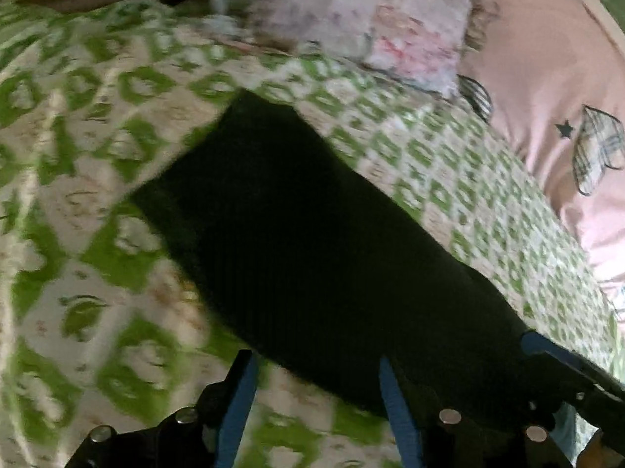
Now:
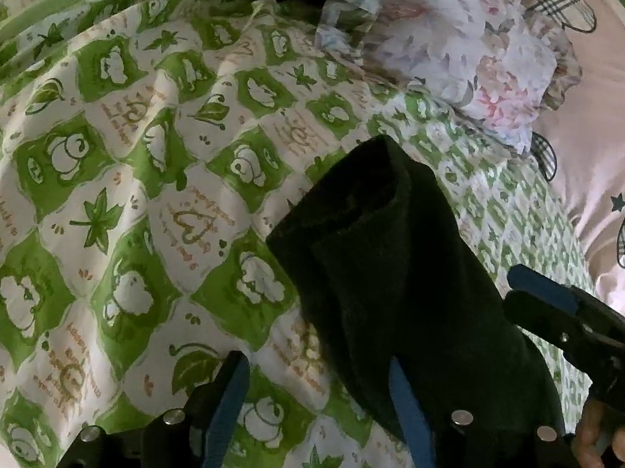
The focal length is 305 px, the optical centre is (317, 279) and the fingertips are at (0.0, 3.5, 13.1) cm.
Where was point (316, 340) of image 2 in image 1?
[192, 282]
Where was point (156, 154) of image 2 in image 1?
[48, 152]
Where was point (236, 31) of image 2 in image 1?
[125, 41]
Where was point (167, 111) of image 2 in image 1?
[58, 119]
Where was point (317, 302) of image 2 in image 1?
[185, 243]
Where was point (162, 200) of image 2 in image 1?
[55, 187]
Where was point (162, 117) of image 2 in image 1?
[54, 124]
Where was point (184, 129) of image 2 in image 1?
[74, 130]
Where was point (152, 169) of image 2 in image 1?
[44, 164]
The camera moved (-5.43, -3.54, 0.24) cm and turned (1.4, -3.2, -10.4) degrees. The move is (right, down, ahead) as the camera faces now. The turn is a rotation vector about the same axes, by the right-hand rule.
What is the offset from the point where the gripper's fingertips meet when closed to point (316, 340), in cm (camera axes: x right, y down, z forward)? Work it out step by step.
Same point in image 1: (192, 282)
Lens distortion: small
With the camera's turn undone = (192, 282) rotated by (-1.4, 3.2, 10.4) degrees = (212, 269)
Parallax in x = 212 - 316 = -104 px
Pixels from centre = 212 - 317 = -105 px
Depth = (focal length * move right - pixels from centre * move ahead) / parallax = (305 * (-5.43) - (-105) * 0.24) / (-104) = (-1656.15 - (-25.2)) / (-104) = -1630.95 / (-104) = 15.7 cm
Right of the camera = (x - centre x) * depth / focal length = (316 - 317) * 15.7 / 305 = -0.1 cm
Down from the camera = (y - centre y) * depth / focal length = (340 - 279) * 15.7 / 305 = 3.1 cm
Offset = (right, down, depth) - fingertips = (-0.1, 3.1, 15.7) - (0.0, 3.5, 13.1) = (-0.1, -0.4, 2.6) cm
Is that point where the fingertips would close? no
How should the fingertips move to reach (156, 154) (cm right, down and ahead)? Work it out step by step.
Same point in image 1: (48, 152)
Lens distortion: too large to triangulate
Estimated depth ≈ 11.4 cm
Right of the camera ≈ -7.2 cm
Down from the camera ≈ -5.6 cm
Offset = (right, down, depth) - fingertips = (-7.2, -5.6, 11.4) - (0.0, 3.5, 13.1) = (-7.2, -9.1, -1.7) cm
Is that point where the fingertips would close? no
